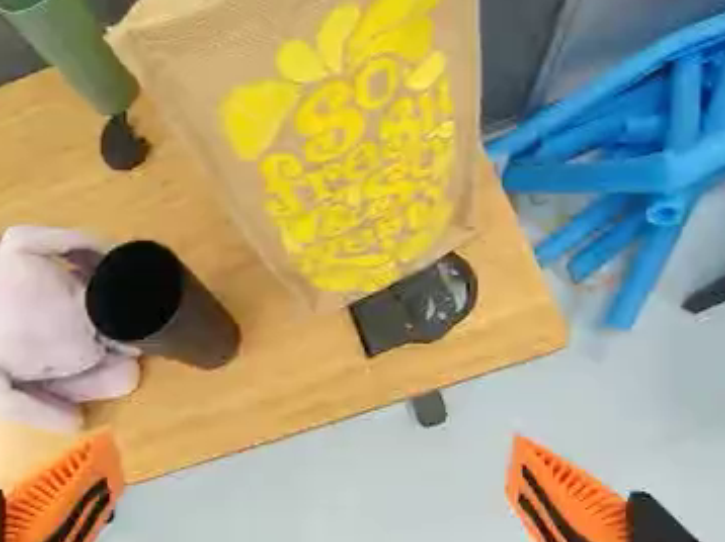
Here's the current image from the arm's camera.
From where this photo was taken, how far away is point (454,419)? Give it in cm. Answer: around 117.5 cm
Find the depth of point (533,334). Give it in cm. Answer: around 52.1 cm
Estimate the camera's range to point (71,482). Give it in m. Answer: around 0.130 m
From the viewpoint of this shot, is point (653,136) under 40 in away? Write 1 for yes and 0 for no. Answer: 0
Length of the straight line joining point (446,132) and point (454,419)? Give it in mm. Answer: around 913 mm
